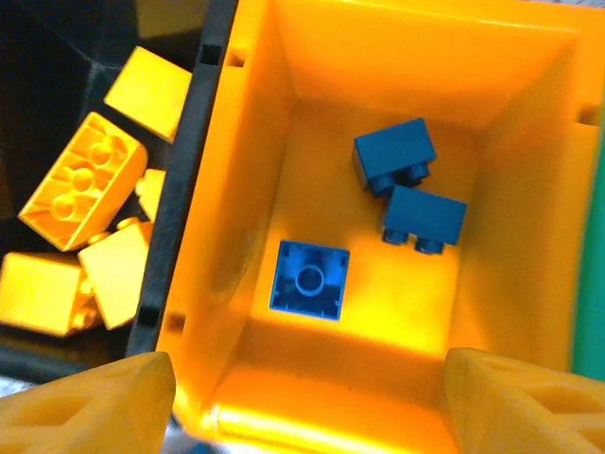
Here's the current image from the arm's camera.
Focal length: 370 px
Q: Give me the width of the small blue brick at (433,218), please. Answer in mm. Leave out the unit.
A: 31
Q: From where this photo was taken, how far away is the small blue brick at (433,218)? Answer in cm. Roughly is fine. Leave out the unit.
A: 15
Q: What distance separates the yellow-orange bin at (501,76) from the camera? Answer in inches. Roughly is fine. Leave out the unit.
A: 5
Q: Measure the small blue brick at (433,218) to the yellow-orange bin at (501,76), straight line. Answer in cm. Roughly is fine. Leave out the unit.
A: 6
